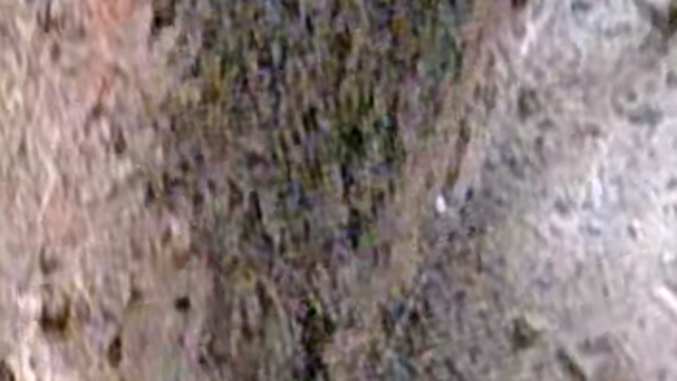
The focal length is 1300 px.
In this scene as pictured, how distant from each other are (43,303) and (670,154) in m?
1.380

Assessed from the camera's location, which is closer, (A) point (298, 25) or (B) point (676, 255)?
(A) point (298, 25)

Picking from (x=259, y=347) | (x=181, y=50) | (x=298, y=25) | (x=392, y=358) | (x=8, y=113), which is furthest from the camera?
(x=392, y=358)

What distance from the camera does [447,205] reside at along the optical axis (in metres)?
1.755

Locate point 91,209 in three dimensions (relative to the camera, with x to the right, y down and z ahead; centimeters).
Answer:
(-13.4, 1.0, 70.6)

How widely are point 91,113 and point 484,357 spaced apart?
3.452 feet

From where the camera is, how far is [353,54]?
1.098 meters

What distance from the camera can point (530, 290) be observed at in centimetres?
171.2

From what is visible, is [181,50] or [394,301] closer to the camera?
[181,50]

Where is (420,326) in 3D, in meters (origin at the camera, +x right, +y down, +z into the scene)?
(0.105, 0.173, 1.642)

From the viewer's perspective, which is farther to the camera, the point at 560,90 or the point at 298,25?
the point at 560,90

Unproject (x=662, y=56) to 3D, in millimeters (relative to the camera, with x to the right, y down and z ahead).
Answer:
(487, -202, 1931)

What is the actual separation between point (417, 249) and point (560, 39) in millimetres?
534

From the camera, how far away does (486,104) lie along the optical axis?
1836mm

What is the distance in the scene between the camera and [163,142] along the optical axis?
0.775m

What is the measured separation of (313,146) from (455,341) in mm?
650

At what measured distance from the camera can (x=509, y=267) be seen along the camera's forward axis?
1733mm

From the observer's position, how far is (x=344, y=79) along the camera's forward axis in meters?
1.089

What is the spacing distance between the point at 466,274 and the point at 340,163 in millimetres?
603

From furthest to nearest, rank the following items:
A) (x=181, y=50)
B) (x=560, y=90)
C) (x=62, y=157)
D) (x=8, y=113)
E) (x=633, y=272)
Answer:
(x=560, y=90)
(x=633, y=272)
(x=181, y=50)
(x=62, y=157)
(x=8, y=113)

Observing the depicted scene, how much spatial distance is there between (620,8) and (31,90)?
1608mm

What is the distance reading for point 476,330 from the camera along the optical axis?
1.662 meters

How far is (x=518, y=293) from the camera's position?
1.706 meters
